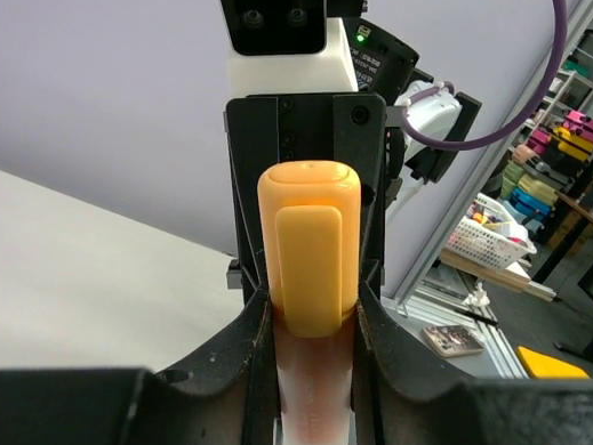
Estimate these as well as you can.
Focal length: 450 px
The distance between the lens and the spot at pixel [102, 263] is 70 cm.
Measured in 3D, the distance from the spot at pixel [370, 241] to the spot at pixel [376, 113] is 6 cm.
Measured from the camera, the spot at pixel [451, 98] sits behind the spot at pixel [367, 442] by 40 cm.
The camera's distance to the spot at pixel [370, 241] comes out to 21 cm.
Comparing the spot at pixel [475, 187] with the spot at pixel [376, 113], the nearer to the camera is the spot at pixel [376, 113].
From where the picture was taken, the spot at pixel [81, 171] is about 87 cm away.
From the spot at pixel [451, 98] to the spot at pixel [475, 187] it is 40 cm.
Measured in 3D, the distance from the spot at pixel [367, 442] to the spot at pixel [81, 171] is 90 cm.
